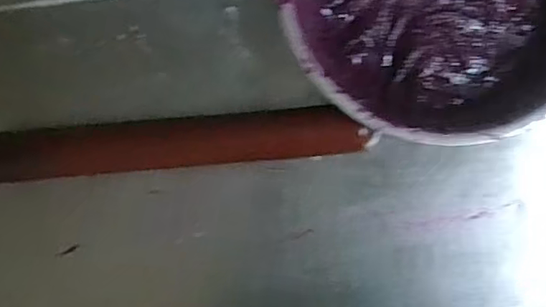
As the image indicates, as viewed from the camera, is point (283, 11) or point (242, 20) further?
point (242, 20)

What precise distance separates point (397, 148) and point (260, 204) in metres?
0.123

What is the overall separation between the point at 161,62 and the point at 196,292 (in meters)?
0.195

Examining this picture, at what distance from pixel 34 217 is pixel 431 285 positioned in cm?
33.6

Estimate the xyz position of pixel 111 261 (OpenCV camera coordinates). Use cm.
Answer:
(-12.8, 8.7, 50.1)

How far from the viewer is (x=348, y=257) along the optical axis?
46.1 cm

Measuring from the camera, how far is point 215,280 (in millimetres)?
484

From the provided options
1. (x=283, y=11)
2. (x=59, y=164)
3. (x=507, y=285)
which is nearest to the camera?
(x=283, y=11)

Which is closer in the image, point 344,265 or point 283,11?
point 283,11

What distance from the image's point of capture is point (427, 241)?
449 mm

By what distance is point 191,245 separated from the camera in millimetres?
485

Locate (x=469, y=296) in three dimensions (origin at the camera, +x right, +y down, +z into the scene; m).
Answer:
(0.163, 0.118, 0.440)

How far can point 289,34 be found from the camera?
396mm

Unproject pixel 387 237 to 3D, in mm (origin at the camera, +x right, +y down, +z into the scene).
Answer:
(98, 70, 455)

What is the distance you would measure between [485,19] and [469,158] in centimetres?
11.7

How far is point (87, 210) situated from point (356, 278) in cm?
23.3

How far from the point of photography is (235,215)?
47.5 cm

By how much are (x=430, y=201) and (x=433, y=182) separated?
0.65 inches

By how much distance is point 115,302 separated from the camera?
19.70 inches

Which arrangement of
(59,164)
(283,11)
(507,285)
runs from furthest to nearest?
(59,164) > (507,285) > (283,11)

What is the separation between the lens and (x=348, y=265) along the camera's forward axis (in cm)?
46.1

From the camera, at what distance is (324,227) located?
46.3 centimetres

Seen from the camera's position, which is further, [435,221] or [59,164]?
[59,164]
